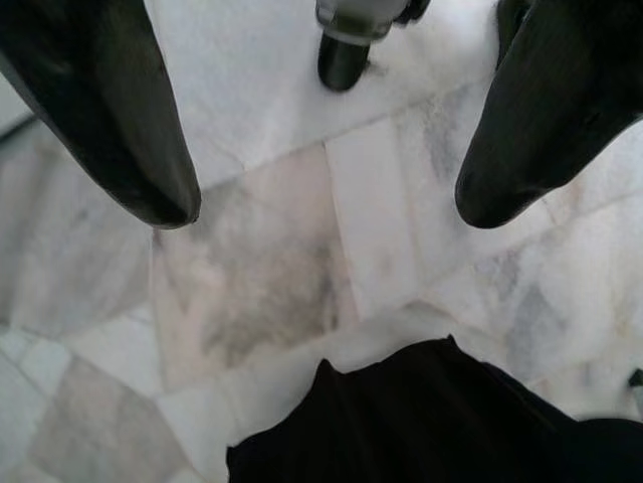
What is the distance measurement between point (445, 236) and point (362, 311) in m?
0.186

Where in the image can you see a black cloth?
(433, 422)

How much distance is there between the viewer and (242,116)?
0.604 m

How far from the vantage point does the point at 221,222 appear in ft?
2.110

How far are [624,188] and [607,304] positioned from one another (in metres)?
0.203

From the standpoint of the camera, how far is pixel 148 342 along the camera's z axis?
2.242 ft

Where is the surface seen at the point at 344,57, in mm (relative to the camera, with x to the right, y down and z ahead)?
(29, -253, 531)

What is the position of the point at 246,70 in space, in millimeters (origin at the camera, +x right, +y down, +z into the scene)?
(-111, -261, 588)

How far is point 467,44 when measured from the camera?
0.598m

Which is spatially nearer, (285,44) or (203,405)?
(285,44)

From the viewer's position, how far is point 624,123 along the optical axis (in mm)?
66

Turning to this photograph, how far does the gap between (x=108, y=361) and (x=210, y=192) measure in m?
0.346

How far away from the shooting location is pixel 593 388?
0.748 metres

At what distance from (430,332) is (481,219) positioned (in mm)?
631

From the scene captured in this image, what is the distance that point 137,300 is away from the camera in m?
0.665

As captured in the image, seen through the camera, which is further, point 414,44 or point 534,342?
point 534,342

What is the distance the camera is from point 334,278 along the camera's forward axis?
0.671 metres
